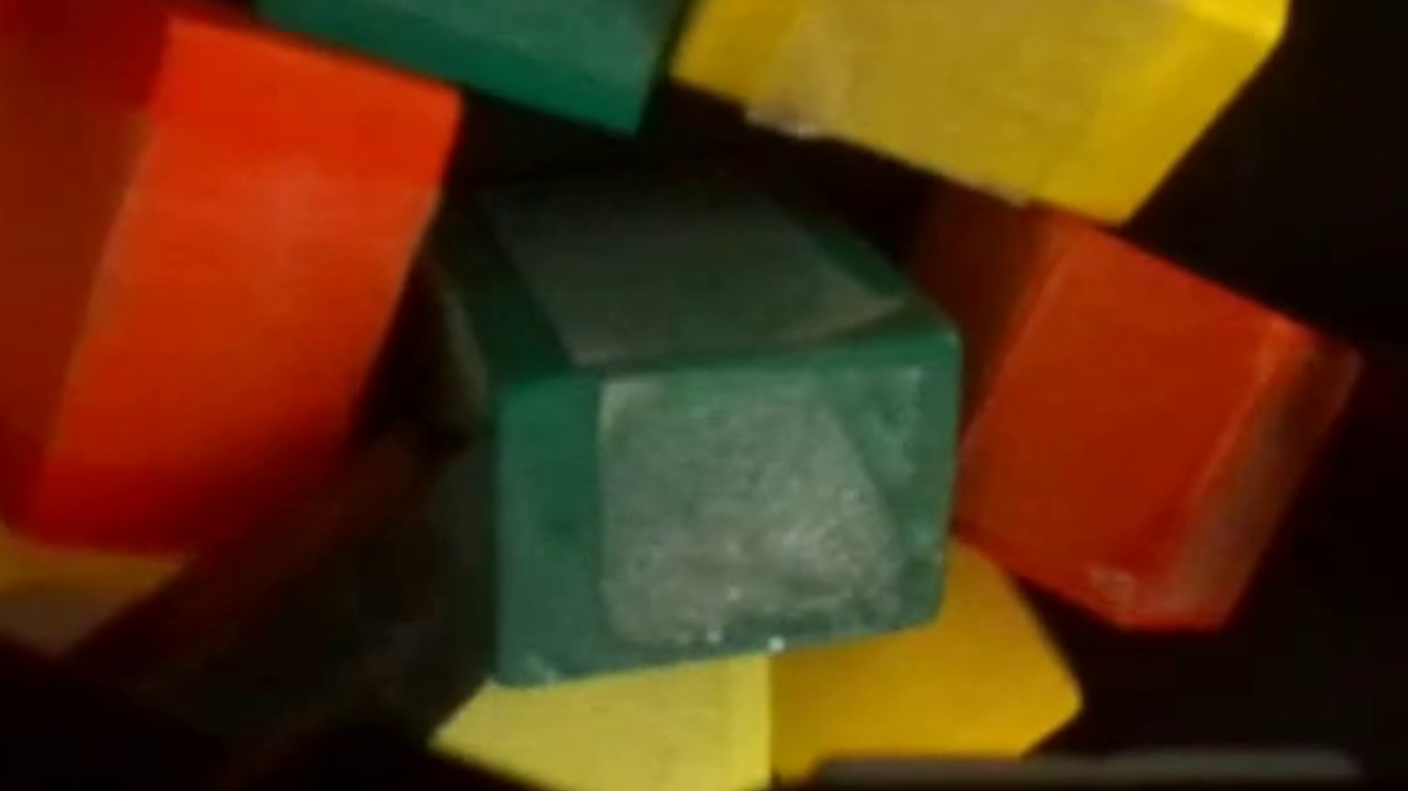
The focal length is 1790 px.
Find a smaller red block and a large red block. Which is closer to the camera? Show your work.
Smaller red block: at (1152, 416), depth ≈ 14.9 cm
Large red block: at (152, 245), depth ≈ 12.2 cm
Compare the depths: 12.2 < 14.9
Closer: large red block
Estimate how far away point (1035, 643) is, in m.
0.158
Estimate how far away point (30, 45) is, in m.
0.128
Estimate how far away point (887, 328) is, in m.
0.135
